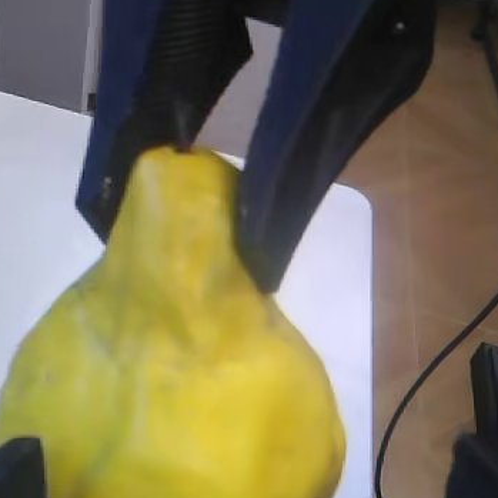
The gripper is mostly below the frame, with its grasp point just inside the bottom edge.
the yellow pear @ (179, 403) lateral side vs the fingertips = left
